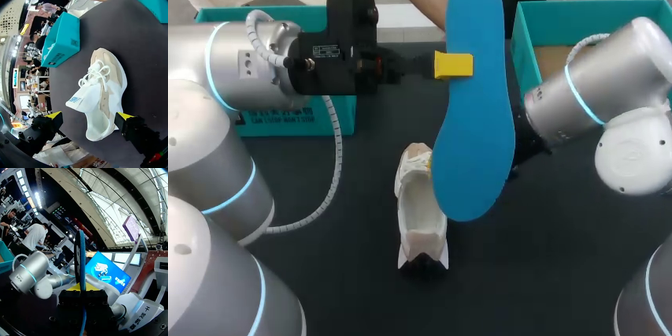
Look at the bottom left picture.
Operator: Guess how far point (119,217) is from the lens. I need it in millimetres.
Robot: Approximately 3970 millimetres.
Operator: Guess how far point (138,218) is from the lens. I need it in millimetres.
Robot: Approximately 2958 millimetres.
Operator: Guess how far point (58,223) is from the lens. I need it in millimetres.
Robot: Approximately 5813 millimetres.
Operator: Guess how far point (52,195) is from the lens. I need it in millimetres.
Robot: Approximately 4229 millimetres.
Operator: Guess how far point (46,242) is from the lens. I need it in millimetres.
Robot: Approximately 5380 millimetres.
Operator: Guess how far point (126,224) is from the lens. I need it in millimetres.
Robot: Approximately 1679 millimetres.
